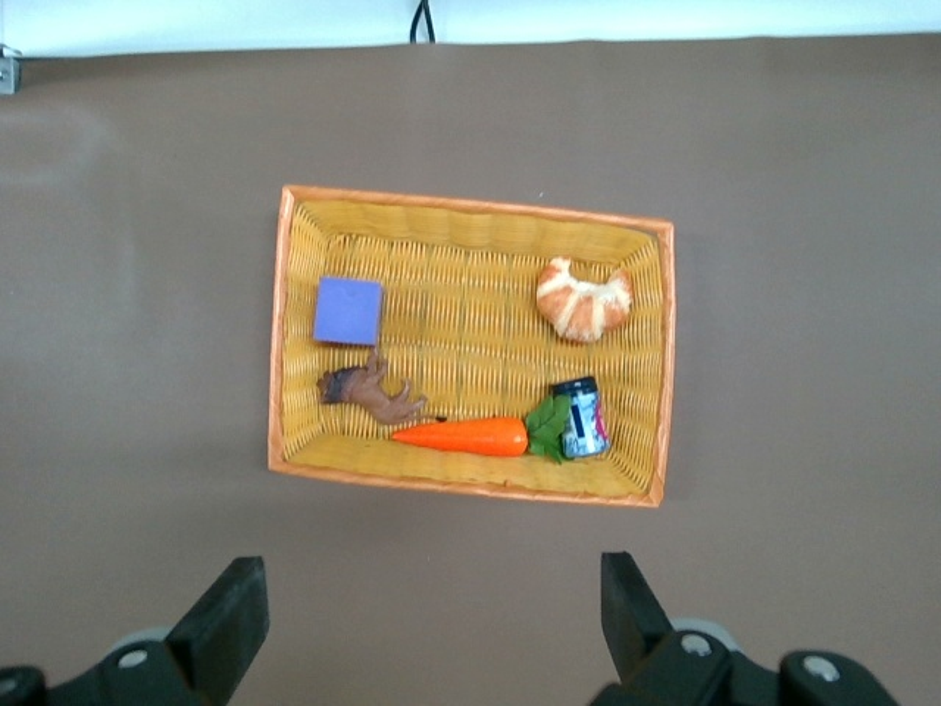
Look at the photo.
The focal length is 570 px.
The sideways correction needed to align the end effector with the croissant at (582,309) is 12.5 cm right.
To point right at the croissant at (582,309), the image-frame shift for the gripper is up.
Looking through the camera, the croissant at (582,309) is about 57.7 cm away.
